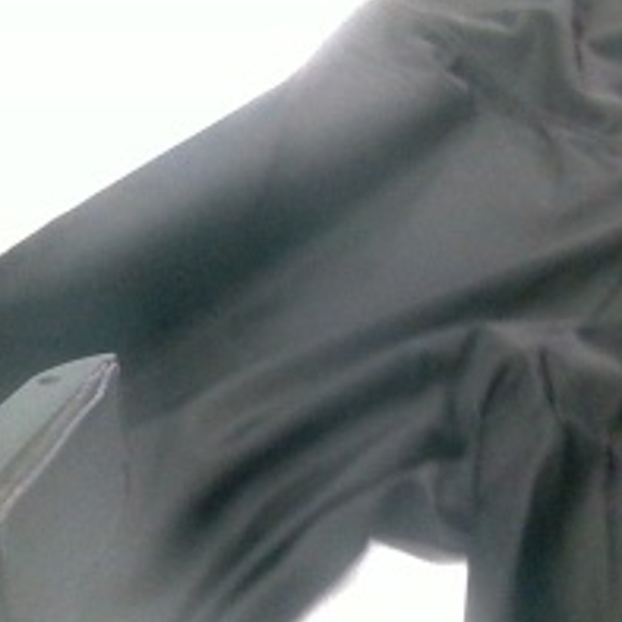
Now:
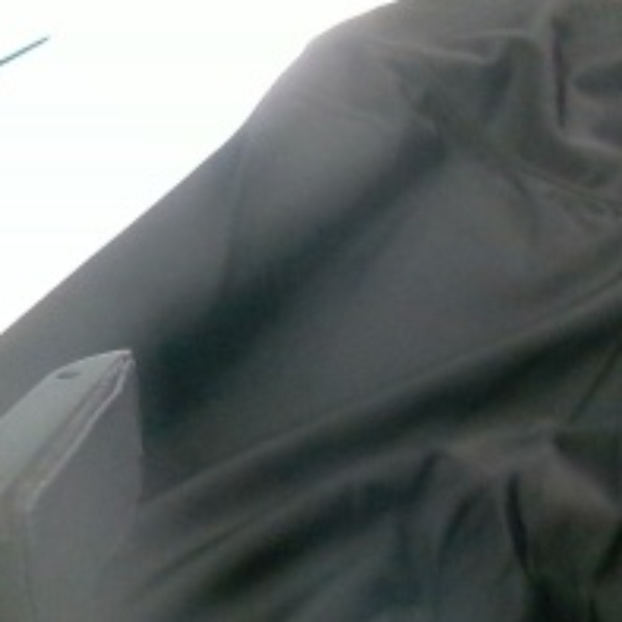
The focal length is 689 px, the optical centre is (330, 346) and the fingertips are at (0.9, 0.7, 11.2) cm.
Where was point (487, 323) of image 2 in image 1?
[514, 243]
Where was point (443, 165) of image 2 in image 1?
[474, 118]
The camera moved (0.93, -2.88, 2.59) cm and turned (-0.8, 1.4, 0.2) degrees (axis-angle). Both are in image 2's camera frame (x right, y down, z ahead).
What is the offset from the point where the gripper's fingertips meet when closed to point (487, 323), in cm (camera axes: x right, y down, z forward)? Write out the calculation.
Same point in image 1: (514, 243)
Lens distortion: small
Corrected for the turn = (514, 243) rotated by (0.8, -1.4, -0.2) degrees = (496, 233)
Disparity in y = 233 − 323 = -90 px
Pixels from centre = 233 − 346 = -113 px
Depth = (focal length × move down − pixels from centre × move ahead) / disparity = (689 × (-2.88) − (-113) × 2.59) / (-90) = (-1984.32 − (-292.67)) / (-90) = -1691.65 / (-90) = 18.8 cm
Right of the camera = (x − centre x) × depth / focal length = (487 − 330) × 18.8 / 689 = 4.3 cm
Down from the camera = (y − centre y) × depth / focal length = (323 − 346) × 18.8 / 689 = -0.6 cm
From the fingertips = (right, down, depth) − fingertips = (4.3, -0.6, 18.8) − (0.9, 0.7, 11.2) = (3.4, -1.3, 7.6) cm
Would the fingertips close on that exact spot? no
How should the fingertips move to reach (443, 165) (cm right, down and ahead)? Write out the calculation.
Same point in image 1: (474, 118)
Lens distortion: small
Corrected for the turn = (474, 118) rotated by (0.8, -1.4, -0.2) degrees = (456, 108)
Disparity in y = 108 − 165 = -57 px
Pixels from centre = 108 − 346 = -238 px
Depth = (focal length × move down − pixels from centre × move ahead) / disparity = (689 × (-2.88) − (-238) × 2.59) / (-57) = (-1984.32 − (-616.42)) / (-57) = -1367.9 / (-57) = 24.0 cm
Right of the camera = (x − centre x) × depth / focal length = (443 − 330) × 24.0 / 689 = 3.9 cm
Down from the camera = (y − centre y) × depth / focal length = (165 − 346) × 24.0 / 689 = -6.3 cm
From the fingertips = (right, down, depth) − fingertips = (3.9, -6.3, 24.0) − (0.9, 0.7, 11.2) = (3.0, -7.0, 12.8) cm
Would the fingertips close on that exact spot? no
